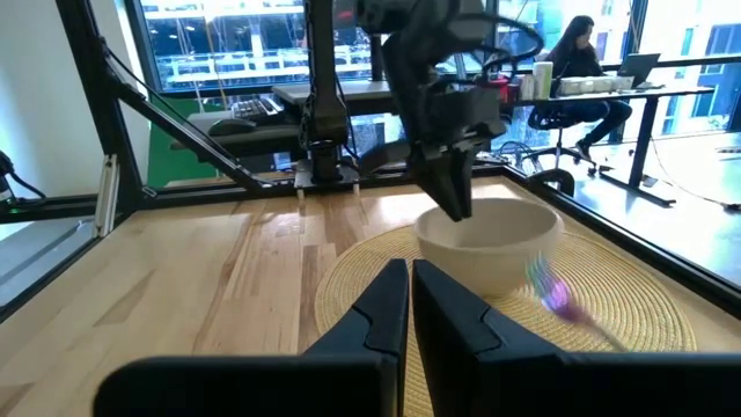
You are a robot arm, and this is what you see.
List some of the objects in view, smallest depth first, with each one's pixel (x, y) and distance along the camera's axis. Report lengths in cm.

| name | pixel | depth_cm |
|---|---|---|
| round woven placemat | [626, 300] | 37.6 |
| purple fork | [554, 292] | 39.5 |
| white cylindrical container | [542, 72] | 223.8 |
| white cylindrical container | [528, 86] | 228.3 |
| black laptop | [638, 66] | 263.6 |
| black office chair | [545, 117] | 302.5 |

